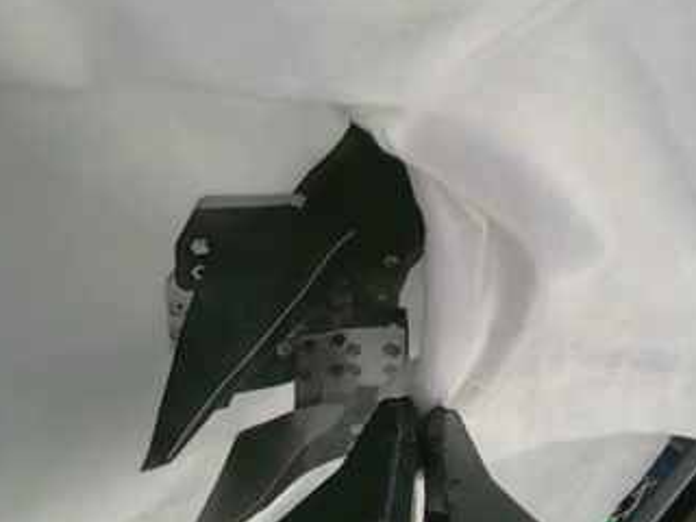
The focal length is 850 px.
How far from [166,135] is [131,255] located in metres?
0.018

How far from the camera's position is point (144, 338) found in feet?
0.441

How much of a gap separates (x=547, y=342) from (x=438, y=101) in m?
0.064

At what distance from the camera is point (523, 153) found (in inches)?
6.41

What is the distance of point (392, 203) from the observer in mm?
162

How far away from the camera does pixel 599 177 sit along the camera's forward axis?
0.178 m

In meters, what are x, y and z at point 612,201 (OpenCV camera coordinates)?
(0.058, -0.013, 0.183)

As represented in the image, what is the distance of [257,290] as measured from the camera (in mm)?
147

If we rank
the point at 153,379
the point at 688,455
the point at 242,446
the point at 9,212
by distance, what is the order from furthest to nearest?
the point at 688,455 → the point at 242,446 → the point at 153,379 → the point at 9,212

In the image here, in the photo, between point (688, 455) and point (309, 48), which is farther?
point (688, 455)

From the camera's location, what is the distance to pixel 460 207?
15.6 cm

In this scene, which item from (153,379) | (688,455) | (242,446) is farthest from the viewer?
(688,455)

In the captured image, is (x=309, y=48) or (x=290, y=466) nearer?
(x=309, y=48)

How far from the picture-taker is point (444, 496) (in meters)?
0.095

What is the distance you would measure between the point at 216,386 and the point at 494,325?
0.057 metres

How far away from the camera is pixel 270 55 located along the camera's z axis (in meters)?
0.126

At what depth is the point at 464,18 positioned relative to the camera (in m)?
0.146

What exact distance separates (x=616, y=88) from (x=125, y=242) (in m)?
0.108

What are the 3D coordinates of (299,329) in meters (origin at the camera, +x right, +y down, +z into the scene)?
(-0.009, 0.013, 0.159)

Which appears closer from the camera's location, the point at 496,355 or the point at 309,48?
the point at 309,48

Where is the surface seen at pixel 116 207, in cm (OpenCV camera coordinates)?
(-3.2, -0.7, 12.1)

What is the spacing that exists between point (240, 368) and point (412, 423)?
39 mm

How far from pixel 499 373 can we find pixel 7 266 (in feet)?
0.324
